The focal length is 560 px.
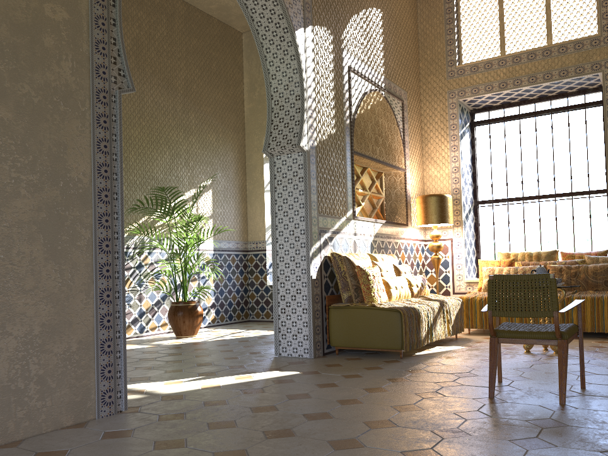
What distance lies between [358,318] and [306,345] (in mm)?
882

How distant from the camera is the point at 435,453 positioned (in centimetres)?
380

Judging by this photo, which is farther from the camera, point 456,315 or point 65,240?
point 456,315

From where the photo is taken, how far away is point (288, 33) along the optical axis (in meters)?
8.40

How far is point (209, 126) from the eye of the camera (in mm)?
14326

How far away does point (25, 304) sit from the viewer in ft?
15.0

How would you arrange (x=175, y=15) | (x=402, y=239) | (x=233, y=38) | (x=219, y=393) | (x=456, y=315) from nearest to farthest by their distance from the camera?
(x=219, y=393) < (x=456, y=315) < (x=402, y=239) < (x=175, y=15) < (x=233, y=38)

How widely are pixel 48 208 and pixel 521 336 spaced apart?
4.56 meters

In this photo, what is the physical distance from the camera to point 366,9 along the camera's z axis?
10.6m

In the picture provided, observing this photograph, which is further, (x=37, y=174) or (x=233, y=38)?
(x=233, y=38)

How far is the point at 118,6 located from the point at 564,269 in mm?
8687

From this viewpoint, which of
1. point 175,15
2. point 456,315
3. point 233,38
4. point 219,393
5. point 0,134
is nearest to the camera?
point 0,134

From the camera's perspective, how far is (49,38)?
498 cm

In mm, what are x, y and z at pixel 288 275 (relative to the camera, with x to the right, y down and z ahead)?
(-235, 733, 8504)

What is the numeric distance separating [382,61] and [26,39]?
25.0ft

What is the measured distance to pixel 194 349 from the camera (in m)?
9.77

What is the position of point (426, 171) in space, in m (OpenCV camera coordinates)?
(2.77, -1.26, 12.66)

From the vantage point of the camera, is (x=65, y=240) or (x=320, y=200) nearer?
(x=65, y=240)

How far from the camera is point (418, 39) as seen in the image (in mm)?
12932

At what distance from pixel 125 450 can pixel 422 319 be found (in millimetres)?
5340

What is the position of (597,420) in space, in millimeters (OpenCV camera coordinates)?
(2393, 1572, 4461)

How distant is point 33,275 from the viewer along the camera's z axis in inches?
184

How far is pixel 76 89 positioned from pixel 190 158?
8.53 metres
